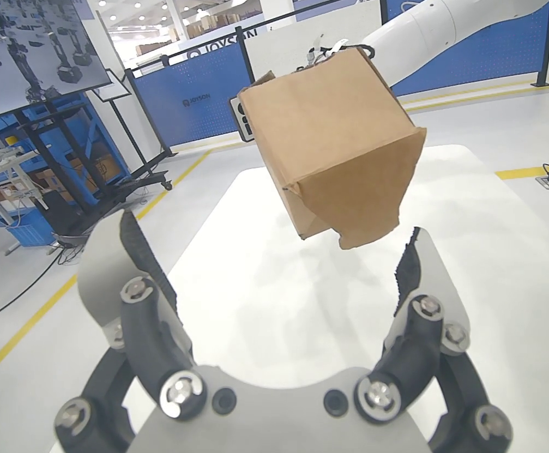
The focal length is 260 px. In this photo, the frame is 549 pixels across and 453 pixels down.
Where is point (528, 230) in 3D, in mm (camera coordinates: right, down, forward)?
(369, 7, 352)

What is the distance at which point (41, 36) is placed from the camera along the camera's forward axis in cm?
171.8

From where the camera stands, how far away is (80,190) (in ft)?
7.54

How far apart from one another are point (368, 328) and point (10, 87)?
2.45 meters

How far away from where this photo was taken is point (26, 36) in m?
1.63

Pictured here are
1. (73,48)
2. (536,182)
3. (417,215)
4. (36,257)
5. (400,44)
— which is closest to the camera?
(400,44)

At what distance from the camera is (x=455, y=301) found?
85mm

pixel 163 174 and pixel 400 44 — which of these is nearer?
pixel 400 44

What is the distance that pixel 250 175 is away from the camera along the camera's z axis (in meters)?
0.74

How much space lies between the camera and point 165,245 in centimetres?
180.9

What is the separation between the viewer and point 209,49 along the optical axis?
2865 mm

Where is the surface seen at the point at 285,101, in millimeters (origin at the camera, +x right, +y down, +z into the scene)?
(6, -70, 143)

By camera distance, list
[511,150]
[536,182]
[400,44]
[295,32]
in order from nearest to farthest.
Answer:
[400,44] < [536,182] < [511,150] < [295,32]

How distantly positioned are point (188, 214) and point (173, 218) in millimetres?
130

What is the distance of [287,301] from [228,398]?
0.30 meters

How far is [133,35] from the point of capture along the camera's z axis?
393.9 cm

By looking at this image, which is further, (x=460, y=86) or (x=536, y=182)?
(x=460, y=86)

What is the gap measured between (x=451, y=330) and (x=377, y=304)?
0.27m

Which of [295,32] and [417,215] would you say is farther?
[295,32]

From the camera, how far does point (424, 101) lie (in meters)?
2.73

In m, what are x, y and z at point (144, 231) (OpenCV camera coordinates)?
(-1.018, 0.038, 2.052)

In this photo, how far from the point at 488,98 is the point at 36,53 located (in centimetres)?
383.3

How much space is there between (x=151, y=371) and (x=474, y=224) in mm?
473
